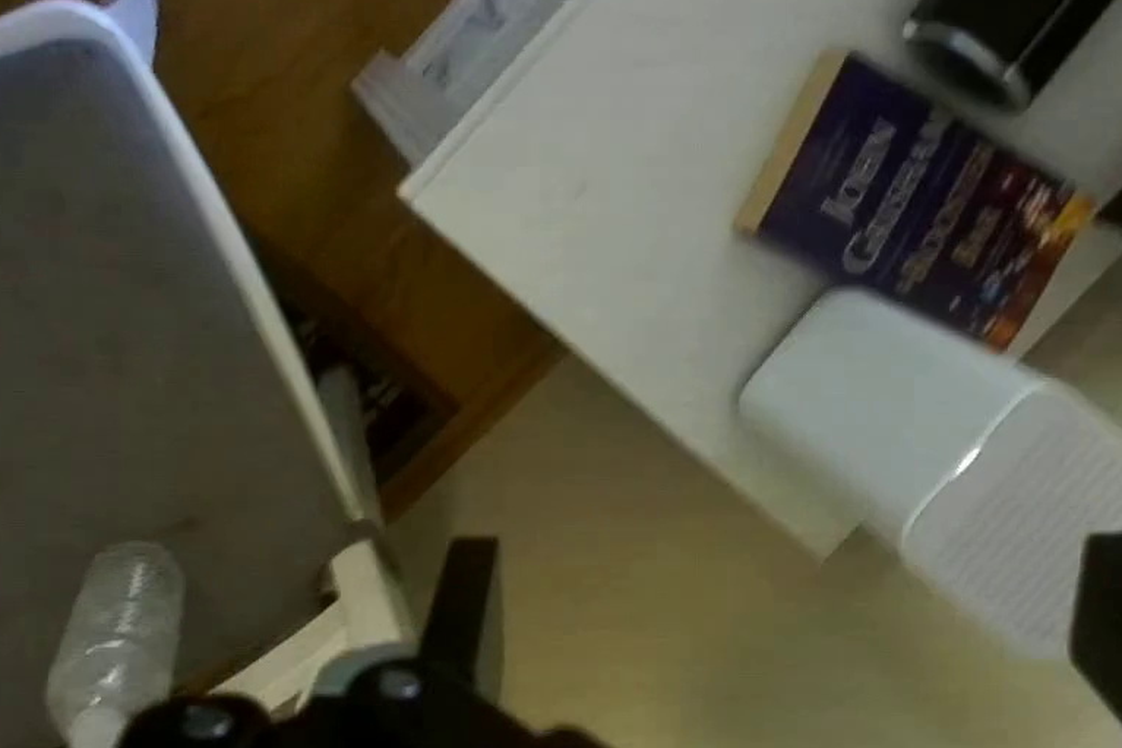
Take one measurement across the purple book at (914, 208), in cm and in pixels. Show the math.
Real size ≈ 9.9 cm
Opposite edges: (870, 287), (963, 122)
Size in the image = sqrt((963 - 870)^2 + (287 - 122)^2) = 189 px
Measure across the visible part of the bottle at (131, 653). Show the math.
Real size ≈ 6.3 cm
Opposite edges: (65, 631), (173, 668)
Size in the image = sqrt((173 - 65)^2 + (668 - 631)^2) = 114 px
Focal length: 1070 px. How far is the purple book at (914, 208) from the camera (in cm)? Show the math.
Depth = focal length * real size / size in the image = 1070 * 9.9 / 189 = 56.0 cm
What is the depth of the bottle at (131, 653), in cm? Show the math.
Depth = focal length * real size / size in the image = 1070 * 6.3 / 114 = 59.1 cm
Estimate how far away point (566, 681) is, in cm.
87.7
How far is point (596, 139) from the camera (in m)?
0.551
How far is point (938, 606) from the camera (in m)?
0.666
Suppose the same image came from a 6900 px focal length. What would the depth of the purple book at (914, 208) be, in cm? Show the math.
Depth = focal length * real size / size in the image = 6900 * 9.9 / 189 = 361.4 cm
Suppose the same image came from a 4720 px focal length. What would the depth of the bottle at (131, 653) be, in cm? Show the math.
Depth = focal length * real size / size in the image = 4720 * 6.3 / 114 = 260.8 cm
